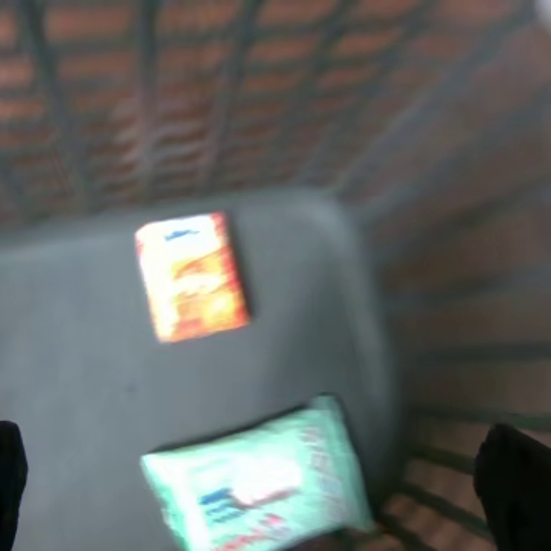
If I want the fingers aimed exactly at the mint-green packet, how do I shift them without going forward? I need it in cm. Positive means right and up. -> (0.8, -17.8)
